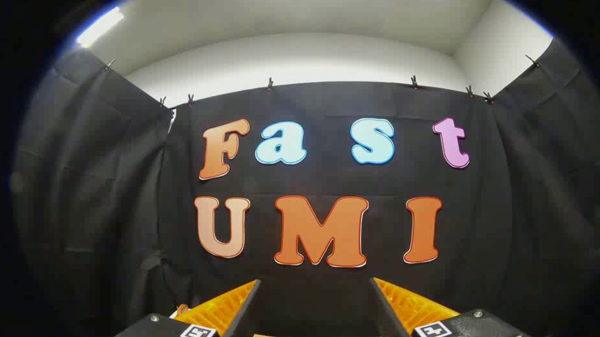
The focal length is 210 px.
Prompt: How far apart, point to point, are the spot at <454, 150> and the spot at <471, 147> in mm? No need to be exact. Answer in JSON.
Response: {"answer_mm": 98}

Prompt: What's the z-distance of the spot at <258, 255> from the camera in mm? No need to be exact. Answer in JSON.
Response: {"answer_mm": 720}

Prompt: how far away is the spot at <454, 150> from the camera in this shot
Use mm. No need to be exact. Answer in JSON.
Response: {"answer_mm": 660}

Prompt: distance camera the spot at <336, 314>
Use mm. No need to be exact. Answer in JSON.
Response: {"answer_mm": 602}

Prompt: what depth is the spot at <171, 260> at
Use mm. No need to be exact. Answer in JSON.
Response: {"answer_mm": 797}

Prompt: How far is the spot at <287, 174> from me, looking through this camera in mm? No need to be exact. Answer in JSON.
Response: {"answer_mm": 767}

